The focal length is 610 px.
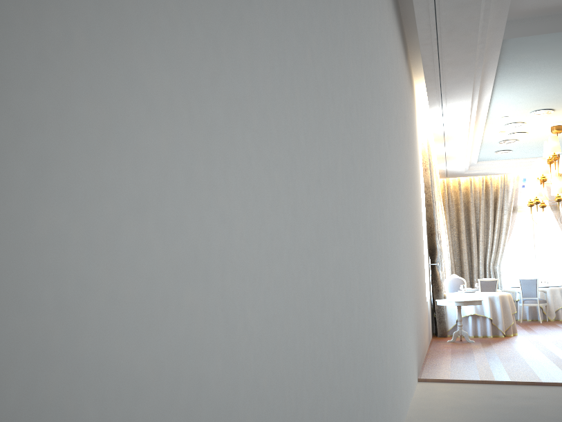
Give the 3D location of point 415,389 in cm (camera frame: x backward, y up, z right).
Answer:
(-686, -198, 148)

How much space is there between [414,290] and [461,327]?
422cm

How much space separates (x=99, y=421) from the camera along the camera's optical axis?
0.83 metres

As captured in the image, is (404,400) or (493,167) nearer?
(404,400)

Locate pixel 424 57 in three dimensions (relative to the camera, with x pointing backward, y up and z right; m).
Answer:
(-8.11, 2.01, 1.86)

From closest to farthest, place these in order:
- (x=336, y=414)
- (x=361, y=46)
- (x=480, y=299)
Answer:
1. (x=336, y=414)
2. (x=361, y=46)
3. (x=480, y=299)

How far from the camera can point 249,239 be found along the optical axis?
59.5 inches

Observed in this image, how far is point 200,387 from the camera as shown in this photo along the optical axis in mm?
1168

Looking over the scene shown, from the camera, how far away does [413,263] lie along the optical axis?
7.80 metres

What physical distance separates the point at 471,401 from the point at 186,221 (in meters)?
5.81

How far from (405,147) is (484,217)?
11.5 m

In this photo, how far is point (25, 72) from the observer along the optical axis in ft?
2.36

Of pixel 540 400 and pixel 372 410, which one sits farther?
pixel 540 400

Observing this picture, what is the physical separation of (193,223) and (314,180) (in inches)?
45.1

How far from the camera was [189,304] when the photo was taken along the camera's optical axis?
3.75ft

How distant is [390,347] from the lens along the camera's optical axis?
4.60 meters

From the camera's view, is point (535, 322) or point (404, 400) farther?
point (535, 322)

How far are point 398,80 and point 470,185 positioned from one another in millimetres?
12203

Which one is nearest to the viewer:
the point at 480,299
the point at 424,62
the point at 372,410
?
the point at 372,410

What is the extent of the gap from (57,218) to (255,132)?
35.1 inches

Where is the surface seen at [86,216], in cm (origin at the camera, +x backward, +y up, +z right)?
(-83, -1, -27)

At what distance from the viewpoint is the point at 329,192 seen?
8.39 feet

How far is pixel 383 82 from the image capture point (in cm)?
518
